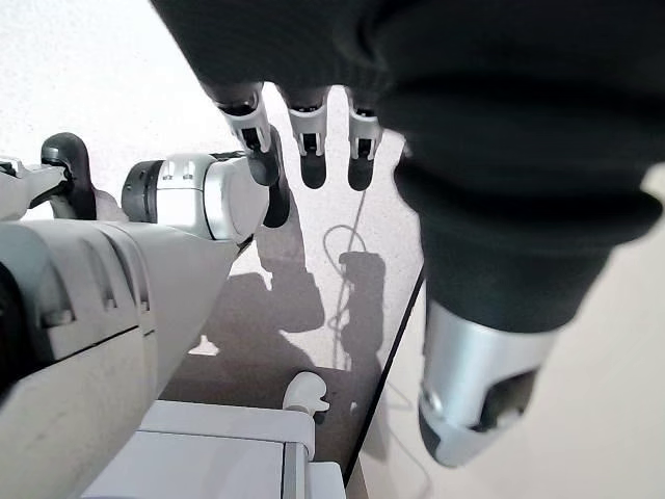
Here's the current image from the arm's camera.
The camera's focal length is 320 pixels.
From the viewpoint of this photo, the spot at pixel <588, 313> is 35.7 cm away.
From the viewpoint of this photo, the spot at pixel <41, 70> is 57.0 cm away.
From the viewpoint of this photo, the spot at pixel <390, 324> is 75.9 cm away.
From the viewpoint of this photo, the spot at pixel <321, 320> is 75.0 cm away.
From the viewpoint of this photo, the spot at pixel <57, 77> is 57.4 cm away.
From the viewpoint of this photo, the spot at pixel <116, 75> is 57.7 cm away.
